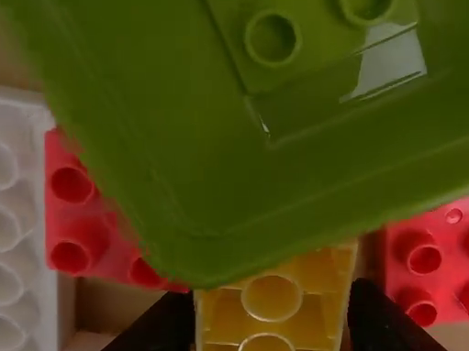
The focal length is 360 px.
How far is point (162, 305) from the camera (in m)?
0.08
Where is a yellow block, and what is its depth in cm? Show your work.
Position in the image: (270, 327)
Endpoints: (197, 313), (344, 313)
Size in pixels = 344 - 197 = 147 px
Actual size ~ 3.0 cm
Depth = focal length * actual size / size in pixels = 360 * 3.0 / 147 = 7.3 cm
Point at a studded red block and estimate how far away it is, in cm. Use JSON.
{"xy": [451, 264], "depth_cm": 8.6}
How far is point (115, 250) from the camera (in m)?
0.08
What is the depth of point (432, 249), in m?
0.09
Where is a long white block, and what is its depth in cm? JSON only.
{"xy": [2, 268], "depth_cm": 9.2}
